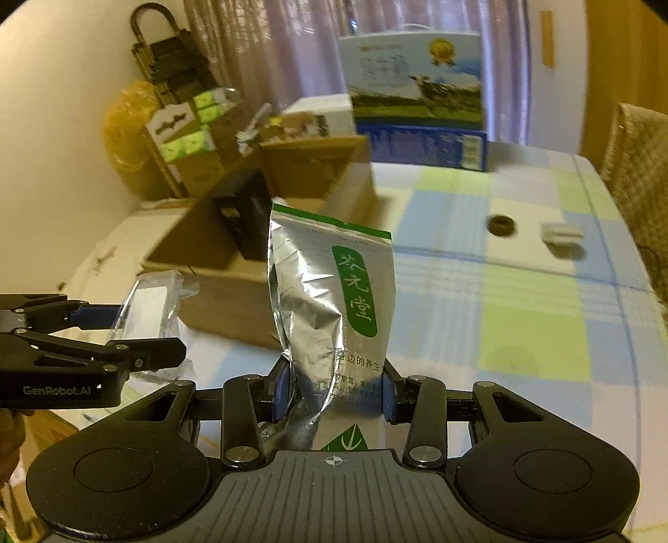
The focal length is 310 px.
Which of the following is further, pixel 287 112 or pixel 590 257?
pixel 287 112

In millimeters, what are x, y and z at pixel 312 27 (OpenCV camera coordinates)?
(-113, -1372, 1217)

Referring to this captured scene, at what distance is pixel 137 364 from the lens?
140mm

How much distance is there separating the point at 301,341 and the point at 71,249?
177.4cm

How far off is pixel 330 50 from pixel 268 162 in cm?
126.8

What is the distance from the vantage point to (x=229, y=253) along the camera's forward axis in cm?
50.5

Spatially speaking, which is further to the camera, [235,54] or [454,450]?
[235,54]

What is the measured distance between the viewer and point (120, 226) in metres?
1.431

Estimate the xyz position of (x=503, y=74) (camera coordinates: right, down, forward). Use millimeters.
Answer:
(794, -1001, 1039)

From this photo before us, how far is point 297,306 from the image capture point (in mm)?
132

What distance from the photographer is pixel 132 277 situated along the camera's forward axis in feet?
3.453

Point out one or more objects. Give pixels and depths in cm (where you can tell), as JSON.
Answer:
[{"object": "dark ring", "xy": [502, 226]}, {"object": "checked tablecloth", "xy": [522, 301], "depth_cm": 35.2}, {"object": "small white block", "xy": [562, 238], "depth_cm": 35.5}, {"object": "creased silver foil pouch", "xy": [330, 301], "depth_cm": 12.7}]

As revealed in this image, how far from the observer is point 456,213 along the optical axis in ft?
1.622

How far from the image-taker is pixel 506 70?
1021 mm

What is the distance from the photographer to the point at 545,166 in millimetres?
554

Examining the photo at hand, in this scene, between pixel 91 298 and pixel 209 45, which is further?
pixel 209 45

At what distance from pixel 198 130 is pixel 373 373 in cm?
166.0

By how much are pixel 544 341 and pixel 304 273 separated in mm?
320
